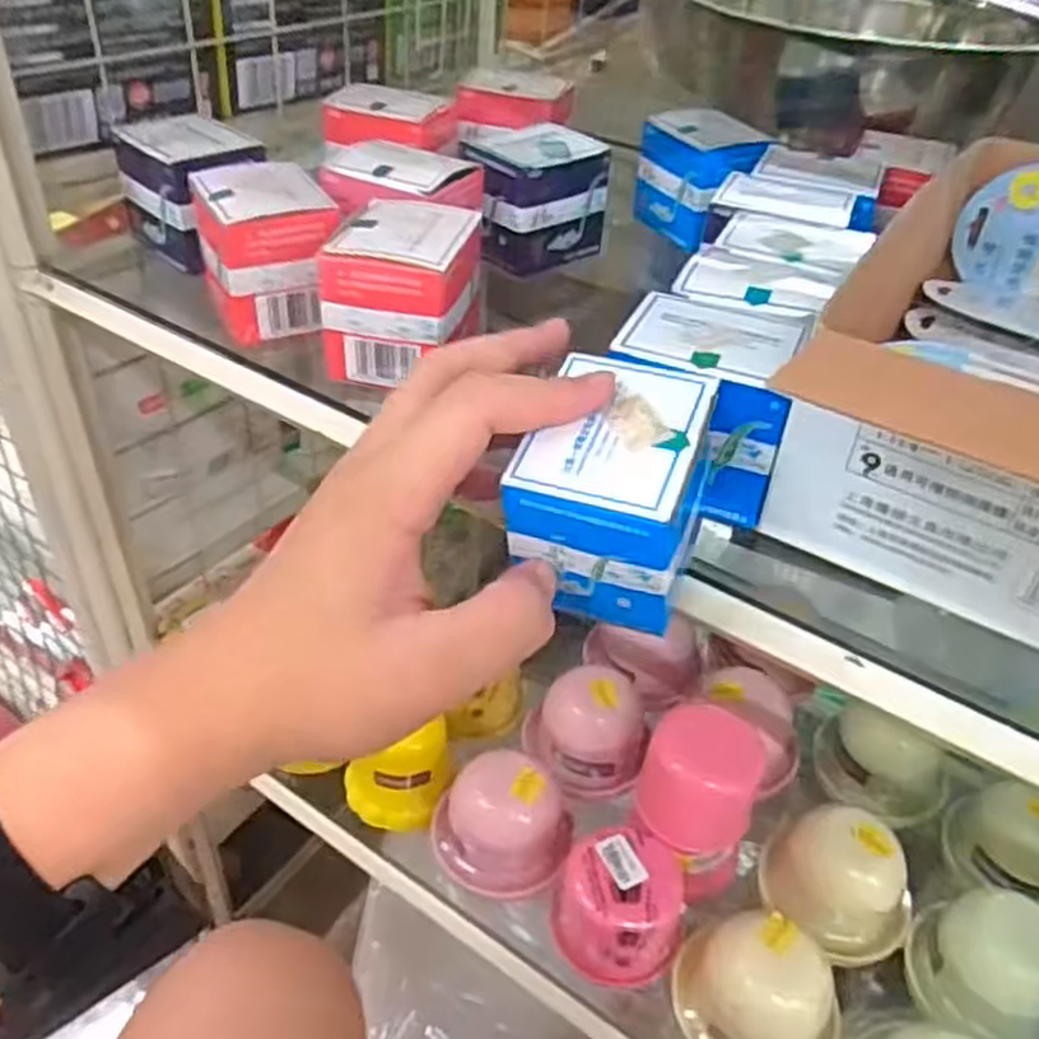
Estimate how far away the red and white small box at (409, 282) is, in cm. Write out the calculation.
Edges: (389, 199), (389, 389)
True span ≈ 8.3 cm
Span in pixels = 389 - 199 = 190 px
Focal length ≈ 920 px
Distance = focal length × true span / span in pixels = 920 × 8.3 / 190 = 40.2 cm
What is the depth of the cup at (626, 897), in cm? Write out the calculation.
Edges: (619, 827), (619, 987)
True span ≈ 9.5 cm
Span in pixels = 987 - 827 = 160 px
Distance = focal length × true span / span in pixels = 920 × 9.5 / 160 = 54.6 cm
